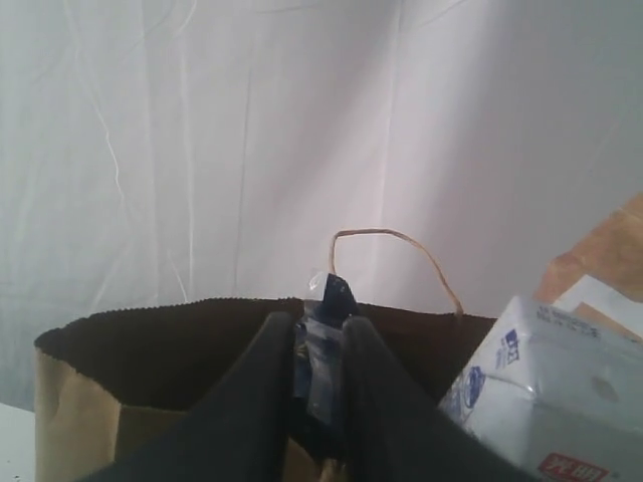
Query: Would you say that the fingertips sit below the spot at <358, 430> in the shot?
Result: no
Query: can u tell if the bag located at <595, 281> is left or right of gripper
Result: right
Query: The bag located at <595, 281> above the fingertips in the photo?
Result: yes
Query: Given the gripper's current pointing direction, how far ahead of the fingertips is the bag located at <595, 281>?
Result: approximately 0.102 m
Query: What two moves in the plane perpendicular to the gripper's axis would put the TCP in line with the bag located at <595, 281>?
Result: right by 0.127 m, then down by 0.034 m
